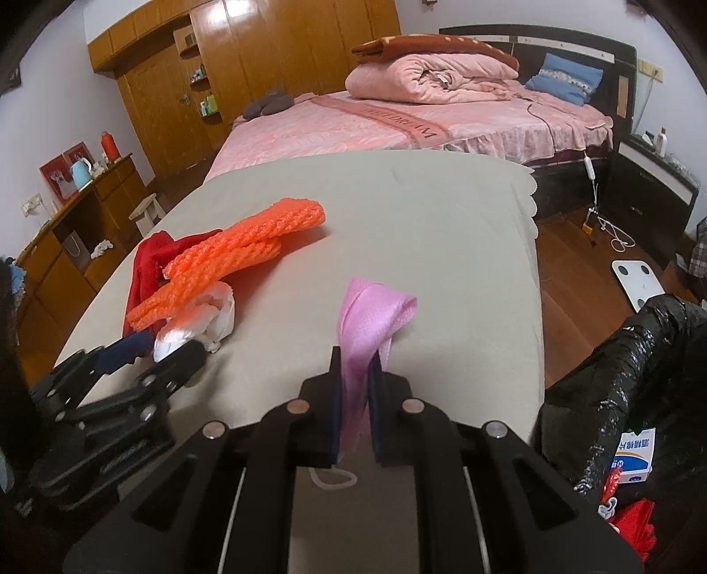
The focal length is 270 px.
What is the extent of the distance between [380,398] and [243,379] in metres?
0.118

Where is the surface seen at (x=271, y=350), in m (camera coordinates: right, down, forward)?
(-0.057, 0.042, 0.176)

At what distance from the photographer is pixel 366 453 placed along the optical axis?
12.2cm

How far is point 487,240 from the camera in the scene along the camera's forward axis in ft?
0.702

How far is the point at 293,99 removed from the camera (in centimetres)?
147.6

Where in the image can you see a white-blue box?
(632,455)

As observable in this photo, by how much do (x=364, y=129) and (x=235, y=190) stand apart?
50.6 cm

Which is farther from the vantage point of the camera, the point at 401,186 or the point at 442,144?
the point at 442,144

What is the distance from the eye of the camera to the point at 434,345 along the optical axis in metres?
0.159

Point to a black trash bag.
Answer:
[619, 375]

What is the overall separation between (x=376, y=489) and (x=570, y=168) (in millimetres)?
1311

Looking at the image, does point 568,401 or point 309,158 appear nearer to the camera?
point 568,401

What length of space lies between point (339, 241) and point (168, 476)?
0.221m

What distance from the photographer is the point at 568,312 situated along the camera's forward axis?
662mm

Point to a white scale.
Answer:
[636,283]

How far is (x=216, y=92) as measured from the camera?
209.1 centimetres

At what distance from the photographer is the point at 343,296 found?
0.198 meters

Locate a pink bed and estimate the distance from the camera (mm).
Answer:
[398, 128], 675 mm

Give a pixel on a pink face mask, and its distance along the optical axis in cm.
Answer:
(369, 318), 12.2 cm

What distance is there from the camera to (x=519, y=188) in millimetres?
280

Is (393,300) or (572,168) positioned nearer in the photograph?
(393,300)

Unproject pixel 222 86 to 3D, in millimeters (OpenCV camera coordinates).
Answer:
(-1437, -2222, 2069)
